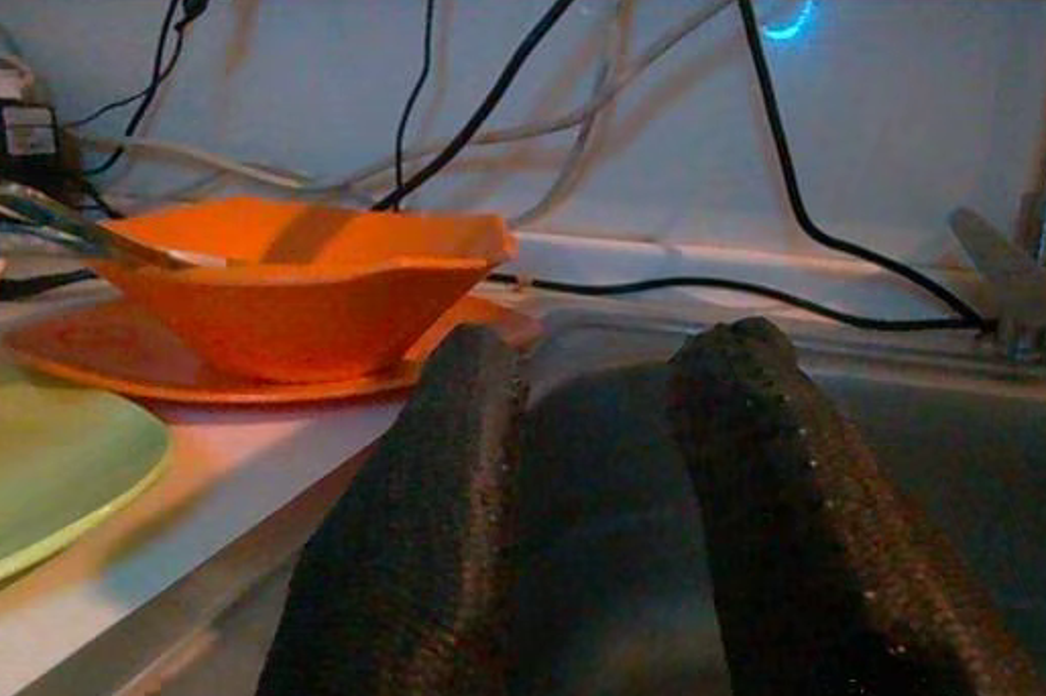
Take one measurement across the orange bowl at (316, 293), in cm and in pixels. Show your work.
Physical size ≈ 12.2 cm
Opposite edges: (103, 277), (452, 304)
Apparent size = √((452 - 103)² + (304 - 277)²) = 350 px
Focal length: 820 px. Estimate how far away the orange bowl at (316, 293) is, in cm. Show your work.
Distance from the camera = focal length × physical size / apparent size = 820 × 12.2 / 350 = 28.6 cm
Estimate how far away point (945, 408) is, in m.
0.40
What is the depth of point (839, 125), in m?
0.47
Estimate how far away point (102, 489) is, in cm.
20.9
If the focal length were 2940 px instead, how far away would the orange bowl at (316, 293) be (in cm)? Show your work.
Distance from the camera = focal length × physical size / apparent size = 2940 × 12.2 / 350 = 102.5 cm
